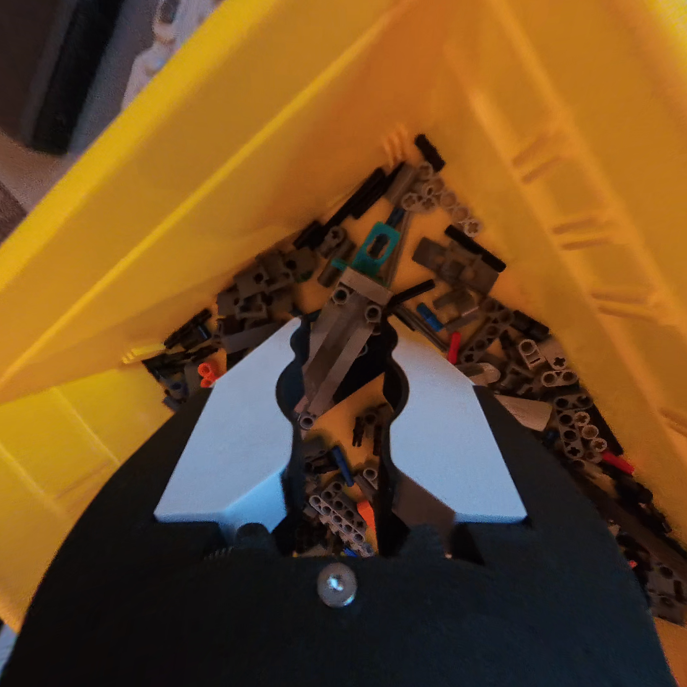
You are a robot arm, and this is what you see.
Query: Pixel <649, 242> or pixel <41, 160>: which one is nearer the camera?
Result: pixel <649, 242>
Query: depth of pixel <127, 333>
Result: about 0.146 m
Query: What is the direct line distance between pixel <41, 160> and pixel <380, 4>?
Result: about 0.195 m
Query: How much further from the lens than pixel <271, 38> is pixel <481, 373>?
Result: about 0.090 m
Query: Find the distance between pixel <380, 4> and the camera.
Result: about 0.072 m
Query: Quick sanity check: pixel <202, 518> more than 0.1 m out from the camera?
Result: no
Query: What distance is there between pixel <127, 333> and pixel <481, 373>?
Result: about 0.157 m
